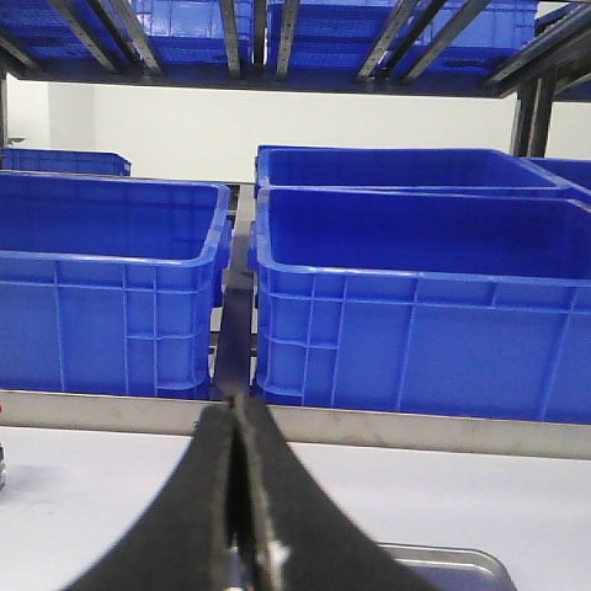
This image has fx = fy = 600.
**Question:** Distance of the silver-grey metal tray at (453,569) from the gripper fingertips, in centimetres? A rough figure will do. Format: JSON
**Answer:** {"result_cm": 38}

